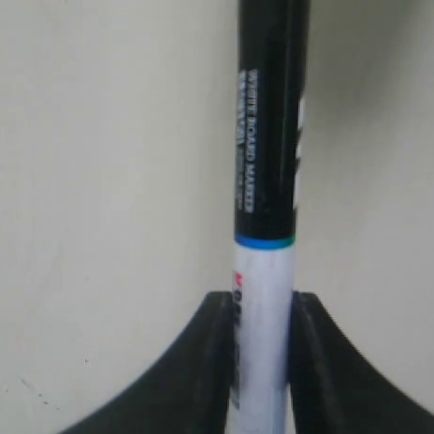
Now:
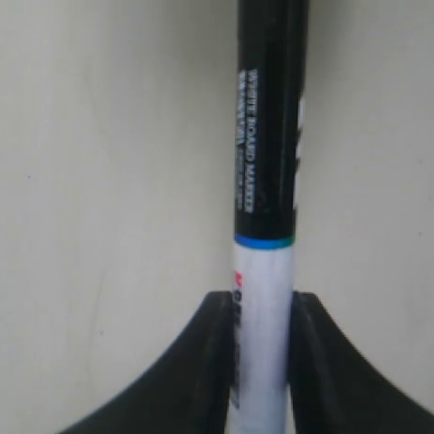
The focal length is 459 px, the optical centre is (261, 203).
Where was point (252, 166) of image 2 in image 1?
moved
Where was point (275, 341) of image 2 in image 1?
moved
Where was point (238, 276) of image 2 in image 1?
moved
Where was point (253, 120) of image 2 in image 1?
moved
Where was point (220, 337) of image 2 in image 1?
on the gripper
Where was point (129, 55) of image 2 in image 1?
out of view
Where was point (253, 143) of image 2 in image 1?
moved
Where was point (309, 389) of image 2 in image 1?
on the gripper
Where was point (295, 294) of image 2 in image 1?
on the gripper
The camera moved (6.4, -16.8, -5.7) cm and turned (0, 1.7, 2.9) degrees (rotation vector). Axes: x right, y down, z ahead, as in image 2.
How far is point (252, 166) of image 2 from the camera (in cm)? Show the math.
In image 1: it moved, so can't triangulate
Depth by eye: about 9.1 cm
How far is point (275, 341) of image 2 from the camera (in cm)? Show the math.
In image 1: it moved, so can't triangulate
Depth by eye: about 10.1 cm
